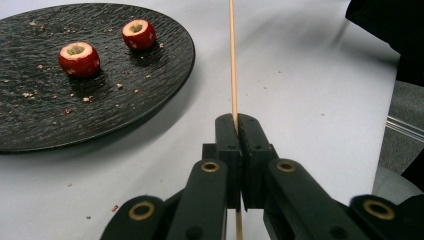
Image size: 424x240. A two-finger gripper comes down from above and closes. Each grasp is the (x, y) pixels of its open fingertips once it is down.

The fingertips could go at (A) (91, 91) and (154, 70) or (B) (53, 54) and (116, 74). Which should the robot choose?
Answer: B

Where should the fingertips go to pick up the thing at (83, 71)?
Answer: [[47, 74], [112, 58]]

